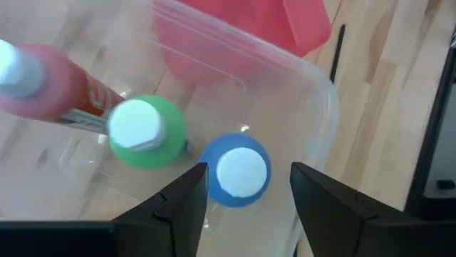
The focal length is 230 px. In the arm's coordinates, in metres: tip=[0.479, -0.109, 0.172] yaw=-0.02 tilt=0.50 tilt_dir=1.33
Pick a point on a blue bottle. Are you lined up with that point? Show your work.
Blue bottle: at (235, 171)
Where the gripper would land: (245, 170)
Error right in the picture ≈ -0.006 m
Error up in the picture ≈ 0.000 m
Picture right, in the arm's axes = (cos(yaw), sin(yaw)) = (cos(-0.02), sin(-0.02)) = (1.000, -0.020)
Picture up, in the arm's axes = (-sin(yaw), cos(yaw)) = (0.020, 1.000)
Move = error right × picture right + error up × picture up = -0.006 × (1.000, -0.020) + 0.000 × (0.020, 1.000) = (-0.006, 0.000) m
Goal = tip + move = (0.479, -0.109) + (-0.006, 0.000) = (0.473, -0.109) m
Length of the move = √((-0.006)² + 0.000²) = 0.006 m
Lined up (within 0.02 m)? 0.006 < 0.02, so yes
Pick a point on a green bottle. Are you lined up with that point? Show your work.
Green bottle: at (146, 132)
Where the gripper would land: (245, 170)
Error right in the picture ≈ -0.053 m
Error up in the picture ≈ 0.020 m
Picture right, in the arm's axes = (cos(yaw), sin(yaw)) = (cos(-0.02), sin(-0.02)) = (1.000, -0.020)
Picture up, in the arm's axes = (-sin(yaw), cos(yaw)) = (0.020, 1.000)
Move = error right × picture right + error up × picture up = -0.053 × (1.000, -0.020) + 0.020 × (0.020, 1.000) = (-0.053, 0.021) m
Goal = tip + move = (0.479, -0.109) + (-0.053, 0.021) = (0.426, -0.088) m
Length of the move = √((-0.053)² + 0.021²) = 0.057 m
Lined up (within 0.02 m)? 0.057 ≥ 0.02, so no
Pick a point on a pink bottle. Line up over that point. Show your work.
Pink bottle: at (49, 81)
Where the gripper would land: (245, 170)
Error right in the picture ≈ -0.118 m
Error up in the picture ≈ 0.054 m
Picture right, in the arm's axes = (cos(yaw), sin(yaw)) = (cos(-0.02), sin(-0.02)) = (1.000, -0.020)
Picture up, in the arm's axes = (-sin(yaw), cos(yaw)) = (0.020, 1.000)
Move = error right × picture right + error up × picture up = -0.118 × (1.000, -0.020) + 0.054 × (0.020, 1.000) = (-0.117, 0.056) m
Goal = tip + move = (0.479, -0.109) + (-0.117, 0.056) = (0.362, -0.053) m
Length of the move = √((-0.117)² + 0.056²) = 0.130 m
Lined up already (within 0.02 m)? 0.130 ≥ 0.02, so no
